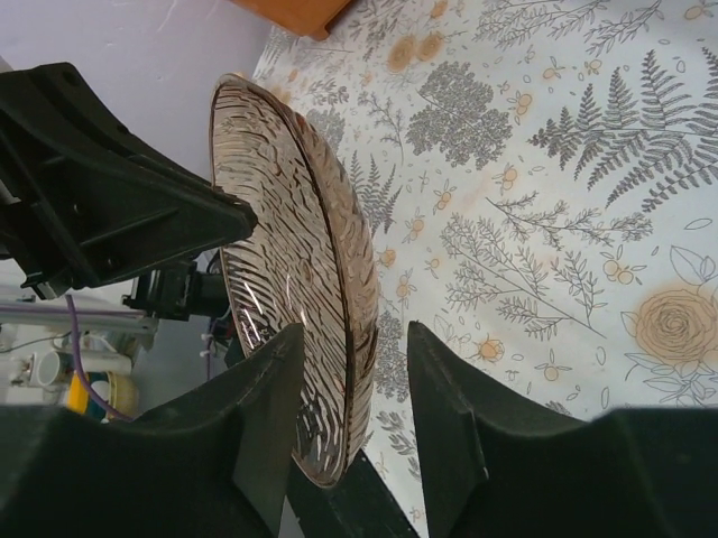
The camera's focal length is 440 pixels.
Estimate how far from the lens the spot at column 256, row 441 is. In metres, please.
Approx. 0.081 metres.
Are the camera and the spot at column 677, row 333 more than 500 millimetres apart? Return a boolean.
False
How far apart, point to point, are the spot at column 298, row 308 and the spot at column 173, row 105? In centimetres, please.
Approx. 69.2 centimetres.
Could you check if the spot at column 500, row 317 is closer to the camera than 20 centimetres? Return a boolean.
False
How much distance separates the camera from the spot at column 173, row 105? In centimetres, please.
Approx. 75.2 centimetres.
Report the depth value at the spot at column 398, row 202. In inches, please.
Approx. 16.7 inches.
